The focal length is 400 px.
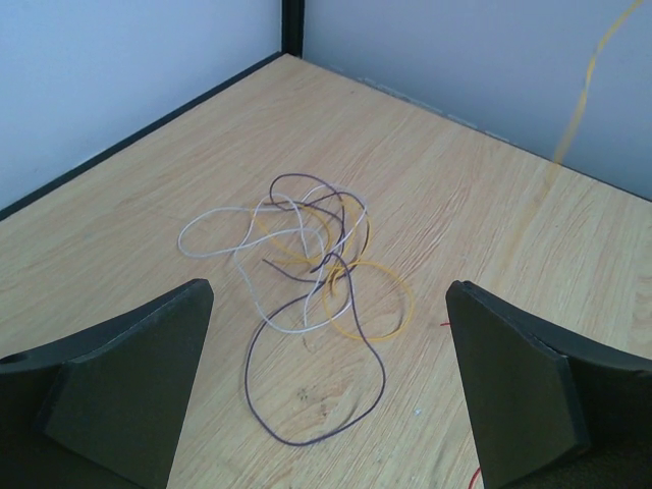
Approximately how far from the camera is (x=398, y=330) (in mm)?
357

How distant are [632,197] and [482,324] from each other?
524 millimetres

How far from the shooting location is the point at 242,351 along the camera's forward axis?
33.3 centimetres

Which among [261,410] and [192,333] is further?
[261,410]

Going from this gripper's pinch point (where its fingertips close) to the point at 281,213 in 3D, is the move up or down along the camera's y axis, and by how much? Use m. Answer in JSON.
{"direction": "up", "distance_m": 0.053}

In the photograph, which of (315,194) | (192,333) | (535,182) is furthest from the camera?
(535,182)

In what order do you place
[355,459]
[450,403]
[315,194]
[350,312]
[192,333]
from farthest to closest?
1. [315,194]
2. [350,312]
3. [450,403]
4. [355,459]
5. [192,333]

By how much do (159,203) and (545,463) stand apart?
1.401ft

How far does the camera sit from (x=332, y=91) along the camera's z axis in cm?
60.0

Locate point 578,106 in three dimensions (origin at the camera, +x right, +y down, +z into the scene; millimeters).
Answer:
(344, -190, 539)

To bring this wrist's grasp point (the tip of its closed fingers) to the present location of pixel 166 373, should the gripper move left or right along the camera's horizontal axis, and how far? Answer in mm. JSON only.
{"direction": "left", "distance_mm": 38}

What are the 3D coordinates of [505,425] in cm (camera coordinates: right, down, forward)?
(4.5, 4.5, 9.9)

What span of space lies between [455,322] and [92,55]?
0.487 metres

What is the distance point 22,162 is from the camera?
1.409ft

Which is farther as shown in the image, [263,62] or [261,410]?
[263,62]

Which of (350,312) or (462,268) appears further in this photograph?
(462,268)

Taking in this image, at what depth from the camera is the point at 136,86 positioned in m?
0.500

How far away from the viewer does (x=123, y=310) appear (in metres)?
0.348

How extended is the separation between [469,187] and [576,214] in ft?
0.424

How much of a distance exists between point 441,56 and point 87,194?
519 mm

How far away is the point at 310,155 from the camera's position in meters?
0.501

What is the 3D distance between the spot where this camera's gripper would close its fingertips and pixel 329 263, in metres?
0.249

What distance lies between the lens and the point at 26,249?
1.246ft

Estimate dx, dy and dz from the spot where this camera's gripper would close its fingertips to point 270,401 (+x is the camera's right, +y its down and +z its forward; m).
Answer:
(-0.037, 0.104, 0.160)

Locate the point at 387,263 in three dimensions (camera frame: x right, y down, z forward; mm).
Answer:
(62, 18, 404)

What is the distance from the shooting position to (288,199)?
0.450 m

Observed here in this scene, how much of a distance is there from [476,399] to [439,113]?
2.023 feet
